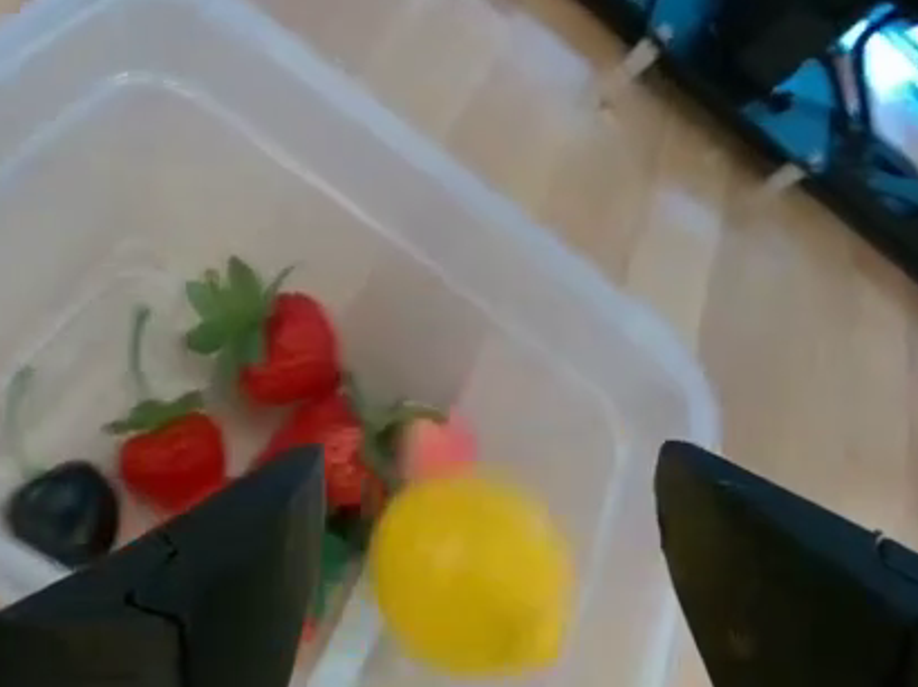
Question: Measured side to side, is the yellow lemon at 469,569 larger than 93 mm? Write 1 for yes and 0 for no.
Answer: 0

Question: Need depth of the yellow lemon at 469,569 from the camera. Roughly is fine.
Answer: 7 in

